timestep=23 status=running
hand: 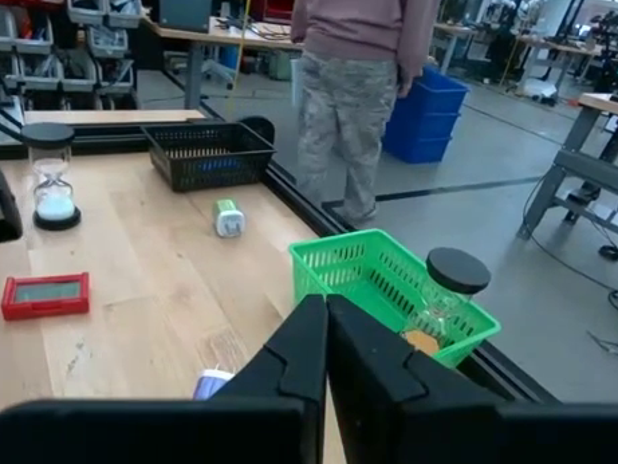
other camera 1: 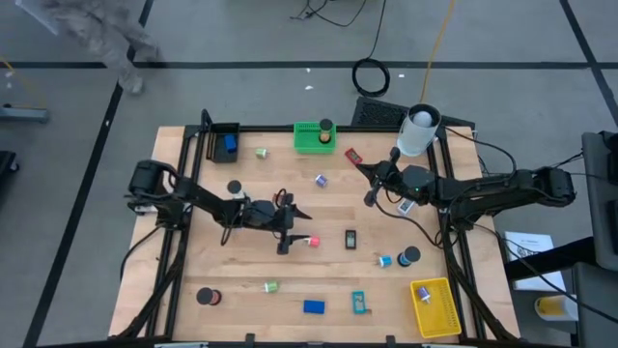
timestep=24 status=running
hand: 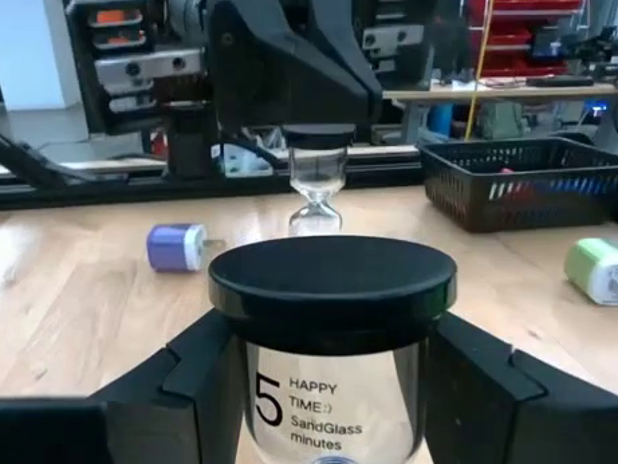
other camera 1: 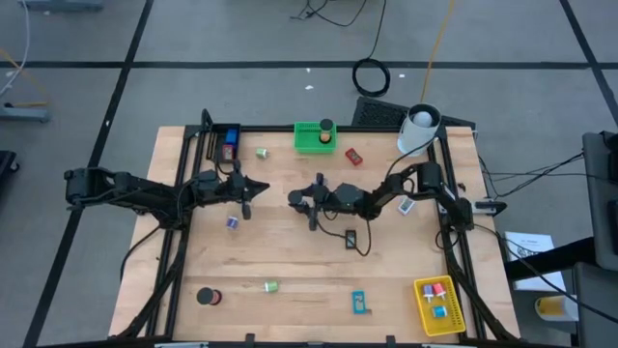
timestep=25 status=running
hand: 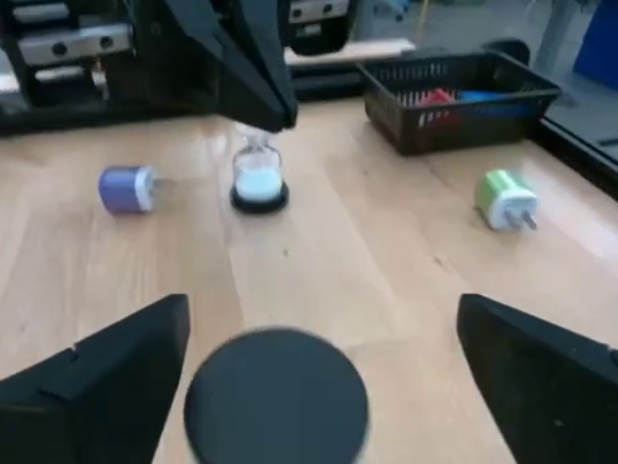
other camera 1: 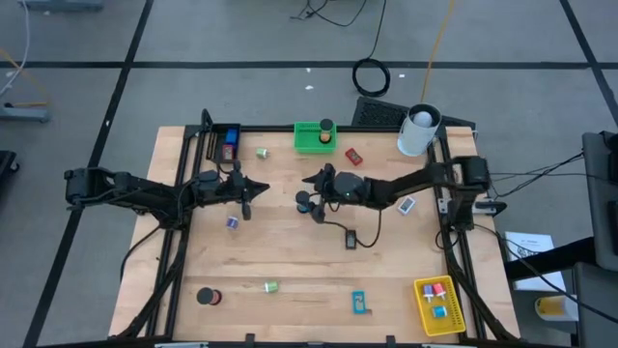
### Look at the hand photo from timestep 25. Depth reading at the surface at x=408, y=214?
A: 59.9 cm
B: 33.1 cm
B

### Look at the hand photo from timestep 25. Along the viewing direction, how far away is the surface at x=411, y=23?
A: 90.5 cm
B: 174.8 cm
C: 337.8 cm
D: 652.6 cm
C

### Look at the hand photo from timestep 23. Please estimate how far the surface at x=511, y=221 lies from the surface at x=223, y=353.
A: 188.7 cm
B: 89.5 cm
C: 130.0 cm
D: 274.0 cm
D

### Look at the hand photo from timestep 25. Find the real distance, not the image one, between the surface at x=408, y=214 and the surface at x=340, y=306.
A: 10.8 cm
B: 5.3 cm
A

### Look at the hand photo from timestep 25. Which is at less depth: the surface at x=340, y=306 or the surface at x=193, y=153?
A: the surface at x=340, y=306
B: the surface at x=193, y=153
A

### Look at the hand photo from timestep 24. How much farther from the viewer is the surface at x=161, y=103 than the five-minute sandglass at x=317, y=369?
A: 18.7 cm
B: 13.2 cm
B

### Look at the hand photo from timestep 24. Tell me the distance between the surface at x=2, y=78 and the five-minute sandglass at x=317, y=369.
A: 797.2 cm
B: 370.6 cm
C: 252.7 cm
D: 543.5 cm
D

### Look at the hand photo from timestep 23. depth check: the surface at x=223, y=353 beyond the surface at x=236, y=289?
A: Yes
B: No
B

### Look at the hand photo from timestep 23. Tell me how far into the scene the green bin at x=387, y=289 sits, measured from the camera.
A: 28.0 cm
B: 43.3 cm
B

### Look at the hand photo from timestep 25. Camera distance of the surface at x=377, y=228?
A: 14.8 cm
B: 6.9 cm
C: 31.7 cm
C

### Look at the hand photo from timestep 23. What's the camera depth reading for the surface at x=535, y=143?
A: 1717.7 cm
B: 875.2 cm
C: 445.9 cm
C

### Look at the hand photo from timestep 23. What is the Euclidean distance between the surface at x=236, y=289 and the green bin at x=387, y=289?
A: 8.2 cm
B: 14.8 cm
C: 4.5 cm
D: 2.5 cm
B

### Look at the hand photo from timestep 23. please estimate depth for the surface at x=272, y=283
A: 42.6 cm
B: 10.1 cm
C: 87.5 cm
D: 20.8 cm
A

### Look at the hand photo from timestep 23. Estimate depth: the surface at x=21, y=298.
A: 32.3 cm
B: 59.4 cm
A

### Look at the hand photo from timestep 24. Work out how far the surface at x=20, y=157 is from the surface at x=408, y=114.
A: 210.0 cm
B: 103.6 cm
A

